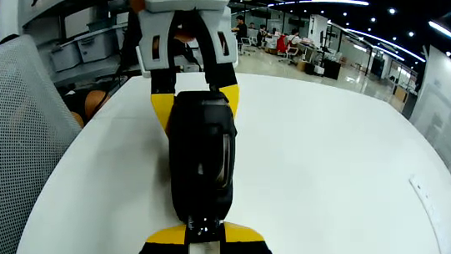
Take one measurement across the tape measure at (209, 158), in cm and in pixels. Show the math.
Actual size ≈ 4.4 cm
Edges: (169, 158), (234, 158)
Apparent size = 234 − 169 = 65 px
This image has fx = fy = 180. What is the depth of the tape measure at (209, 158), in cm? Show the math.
Depth = focal length × actual size / apparent size = 180 × 4.4 / 65 = 12.2 cm
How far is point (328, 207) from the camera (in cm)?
14.2
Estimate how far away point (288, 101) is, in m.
0.342
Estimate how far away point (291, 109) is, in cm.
31.3
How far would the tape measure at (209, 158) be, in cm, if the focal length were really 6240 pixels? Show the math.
Depth = focal length × actual size / apparent size = 6240 × 4.4 / 65 = 422.4 cm
